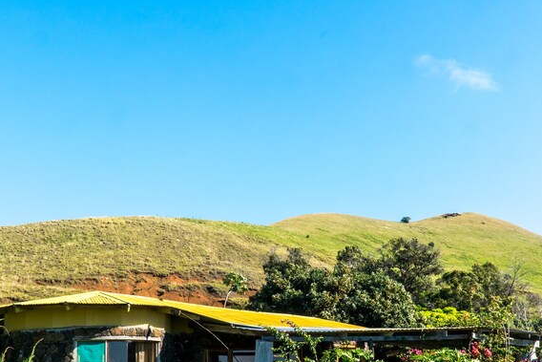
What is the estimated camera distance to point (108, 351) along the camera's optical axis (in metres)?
16.3

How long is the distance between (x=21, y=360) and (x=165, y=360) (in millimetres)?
3572

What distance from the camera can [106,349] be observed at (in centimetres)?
1626

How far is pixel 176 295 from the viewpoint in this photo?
50.4m

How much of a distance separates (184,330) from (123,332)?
2350 mm

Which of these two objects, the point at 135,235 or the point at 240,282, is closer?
the point at 240,282

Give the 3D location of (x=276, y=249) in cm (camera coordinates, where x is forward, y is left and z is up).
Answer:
(6765, -58, -722)

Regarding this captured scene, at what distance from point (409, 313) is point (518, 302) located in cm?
1125

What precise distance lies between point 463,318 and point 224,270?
28.5 meters

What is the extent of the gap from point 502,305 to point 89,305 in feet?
81.4

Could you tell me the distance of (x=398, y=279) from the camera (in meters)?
44.7

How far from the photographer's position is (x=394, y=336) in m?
14.0

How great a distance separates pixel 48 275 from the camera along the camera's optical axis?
51800mm

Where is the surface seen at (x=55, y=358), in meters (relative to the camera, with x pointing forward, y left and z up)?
(16.03, 5.30, -4.40)

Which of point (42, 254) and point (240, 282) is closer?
point (240, 282)

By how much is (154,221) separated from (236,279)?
2826 cm

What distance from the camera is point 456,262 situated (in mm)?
77683

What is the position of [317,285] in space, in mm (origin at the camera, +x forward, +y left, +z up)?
(33403, -2396, -5396)

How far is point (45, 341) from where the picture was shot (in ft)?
53.2

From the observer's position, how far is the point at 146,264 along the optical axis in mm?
55789
